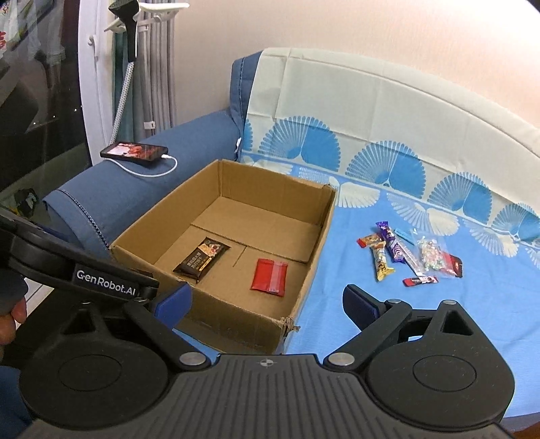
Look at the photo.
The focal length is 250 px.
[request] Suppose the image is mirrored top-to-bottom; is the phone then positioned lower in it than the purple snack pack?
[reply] yes
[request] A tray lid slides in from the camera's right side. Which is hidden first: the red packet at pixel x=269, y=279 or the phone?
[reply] the red packet
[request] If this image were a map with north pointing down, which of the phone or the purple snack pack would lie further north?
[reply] the purple snack pack
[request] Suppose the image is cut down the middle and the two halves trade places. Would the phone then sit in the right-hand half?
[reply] yes
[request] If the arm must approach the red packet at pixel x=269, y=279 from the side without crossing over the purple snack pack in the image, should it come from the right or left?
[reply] left
